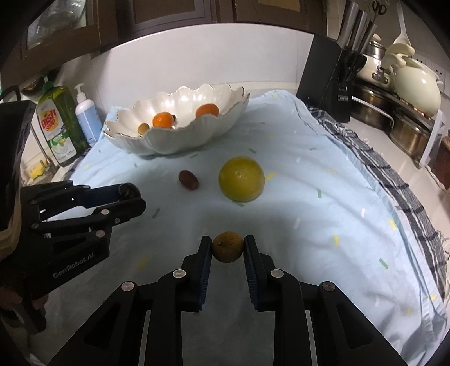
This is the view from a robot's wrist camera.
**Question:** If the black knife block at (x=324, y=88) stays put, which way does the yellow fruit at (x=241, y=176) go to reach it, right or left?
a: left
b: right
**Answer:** b

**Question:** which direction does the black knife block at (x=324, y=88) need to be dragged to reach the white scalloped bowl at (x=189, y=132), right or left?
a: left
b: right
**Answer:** a

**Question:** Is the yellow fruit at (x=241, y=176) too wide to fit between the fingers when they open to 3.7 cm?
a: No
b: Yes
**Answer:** b

